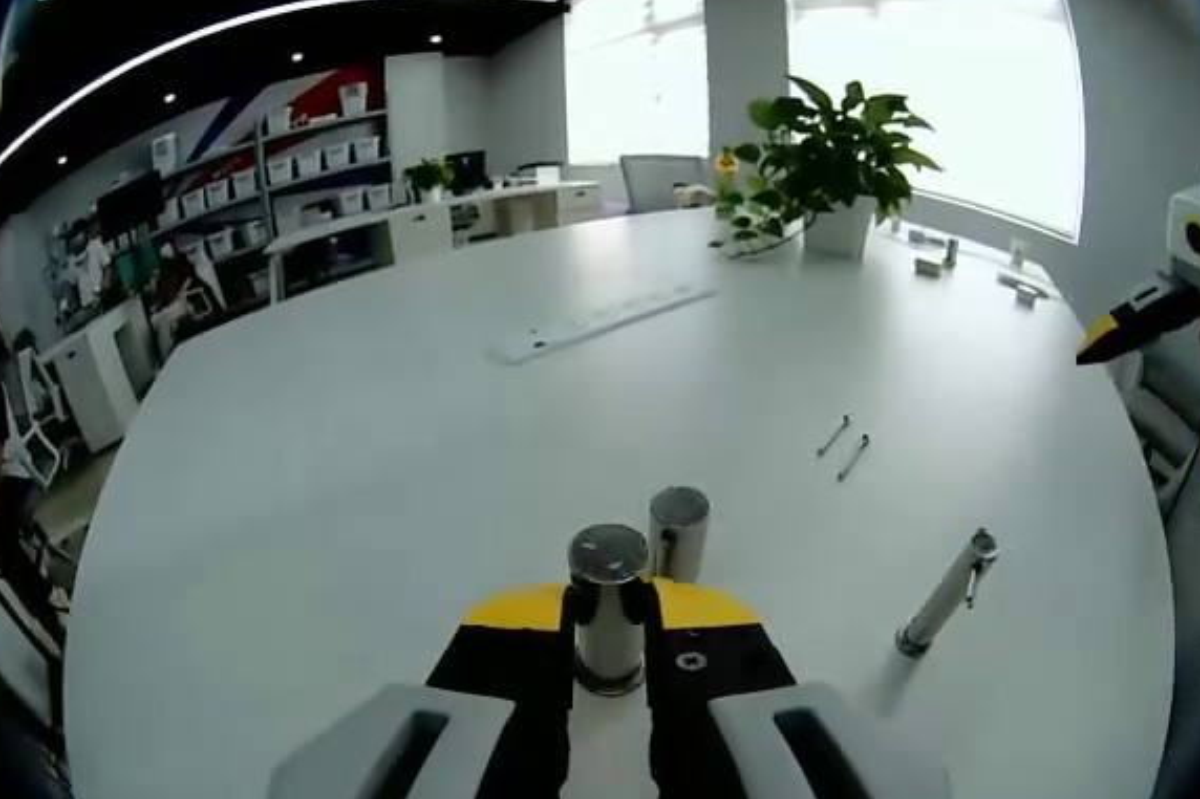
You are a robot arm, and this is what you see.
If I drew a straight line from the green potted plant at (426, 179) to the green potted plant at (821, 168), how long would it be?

2890 mm

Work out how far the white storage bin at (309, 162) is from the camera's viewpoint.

3535 mm

